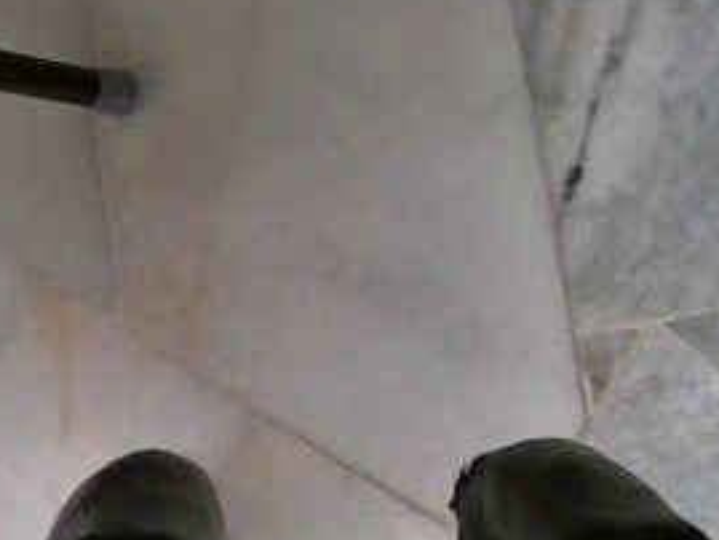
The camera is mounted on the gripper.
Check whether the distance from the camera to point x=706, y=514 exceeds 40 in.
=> no
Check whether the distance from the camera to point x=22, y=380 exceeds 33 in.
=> no
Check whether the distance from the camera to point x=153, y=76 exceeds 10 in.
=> yes
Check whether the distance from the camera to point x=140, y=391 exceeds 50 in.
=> no
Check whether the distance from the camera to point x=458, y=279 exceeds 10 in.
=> yes
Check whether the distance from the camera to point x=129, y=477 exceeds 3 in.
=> yes
